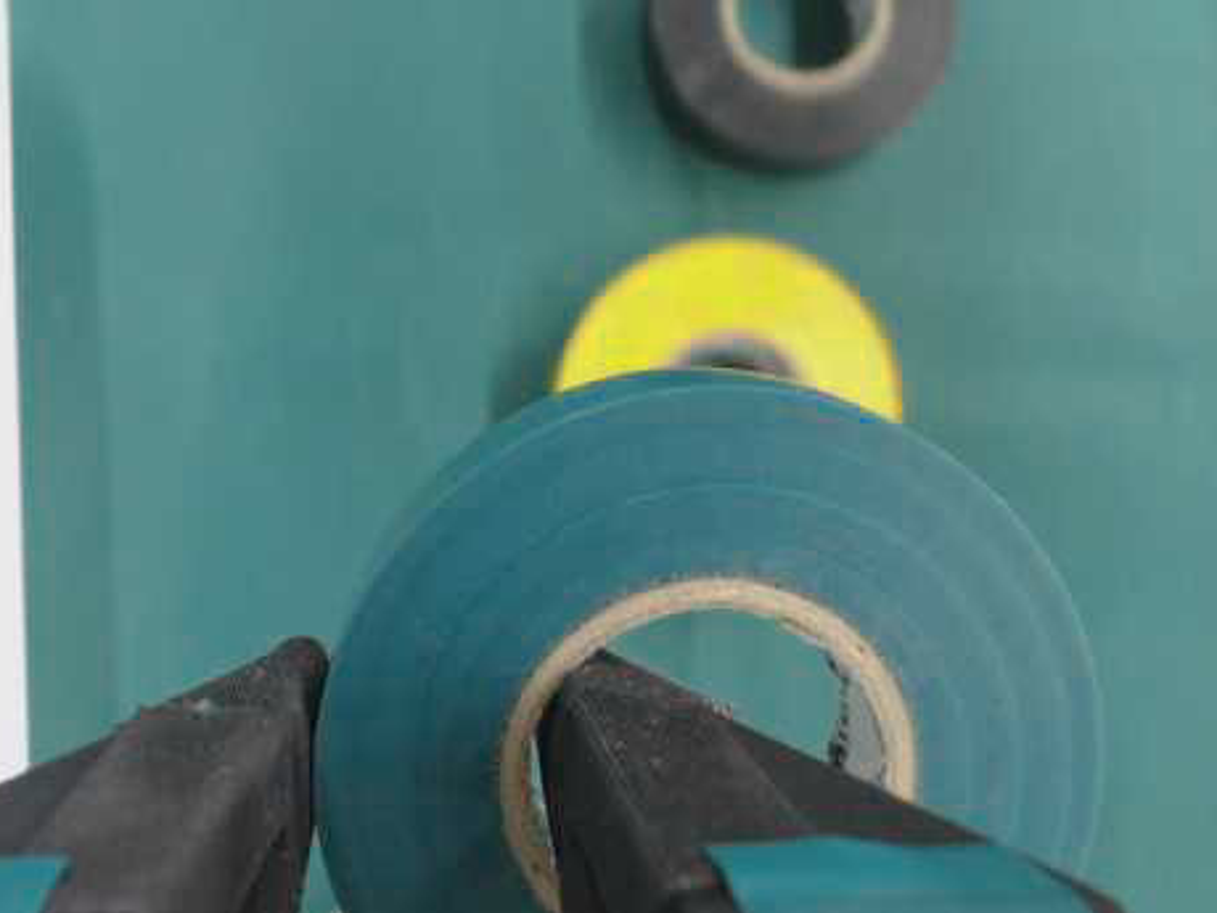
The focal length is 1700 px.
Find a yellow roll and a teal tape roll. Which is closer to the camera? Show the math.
Yellow roll: at (710, 303), depth ≈ 37.2 cm
Teal tape roll: at (644, 482), depth ≈ 14.0 cm
Compare the depths: 14.0 < 37.2
Closer: teal tape roll
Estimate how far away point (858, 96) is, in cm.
37.3
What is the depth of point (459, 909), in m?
0.151
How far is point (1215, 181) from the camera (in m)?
0.395
